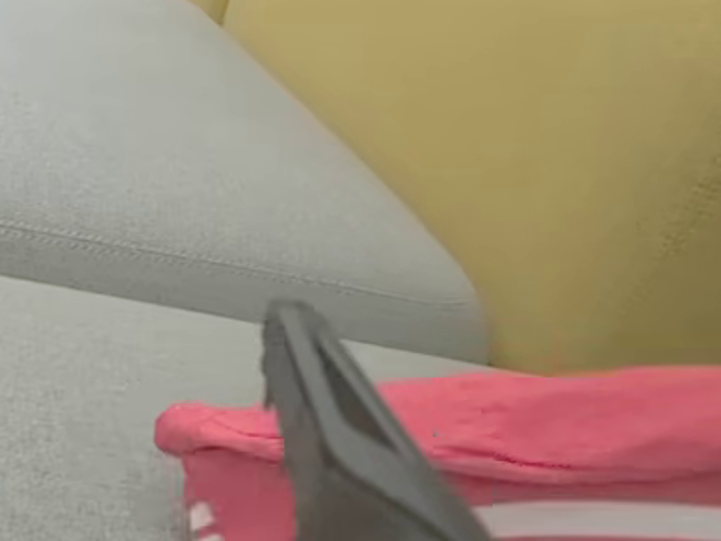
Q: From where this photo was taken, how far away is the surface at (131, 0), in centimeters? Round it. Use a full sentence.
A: From the viewpoint of this photo, the surface at (131, 0) is 132 centimetres away.
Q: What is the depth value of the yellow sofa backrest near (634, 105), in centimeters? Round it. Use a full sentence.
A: Along the camera's viewing axis, the yellow sofa backrest near (634, 105) is 79 centimetres out.
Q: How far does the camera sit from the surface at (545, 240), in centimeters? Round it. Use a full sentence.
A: In this image, the depth of the surface at (545, 240) is roughly 84 centimetres.
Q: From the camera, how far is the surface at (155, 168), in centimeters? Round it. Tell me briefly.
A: The depth of the surface at (155, 168) is 71 centimetres.
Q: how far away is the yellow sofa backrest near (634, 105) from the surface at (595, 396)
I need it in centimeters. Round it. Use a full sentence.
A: Measured in 3D, the distance from the surface at (595, 396) to the yellow sofa backrest near (634, 105) is 55 centimetres.
